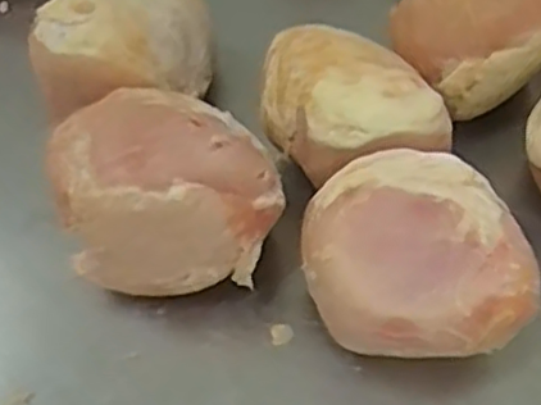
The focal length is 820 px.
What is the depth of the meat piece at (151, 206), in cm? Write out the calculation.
Opposite edges: (51, 187), (283, 187)
Real size ≈ 13.9 cm
Size in pixels = 283 - 51 = 232 px
Distance = focal length × real size / size in pixels = 820 × 13.9 / 232 = 49.1 cm
